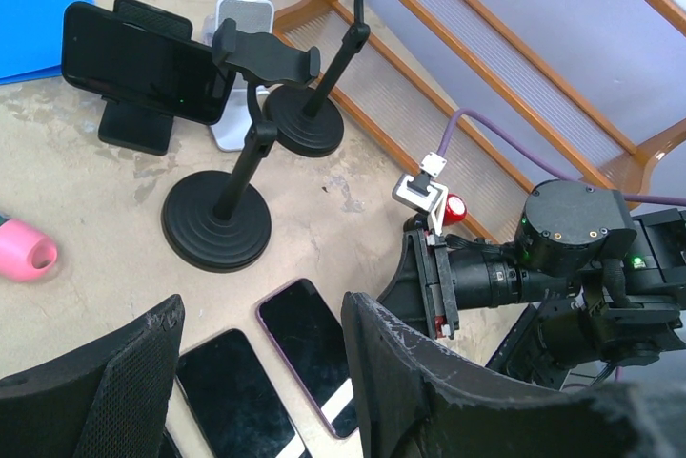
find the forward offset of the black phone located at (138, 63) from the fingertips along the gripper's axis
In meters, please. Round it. around 0.28 m
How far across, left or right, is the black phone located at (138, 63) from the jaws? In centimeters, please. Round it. left: 13 cm
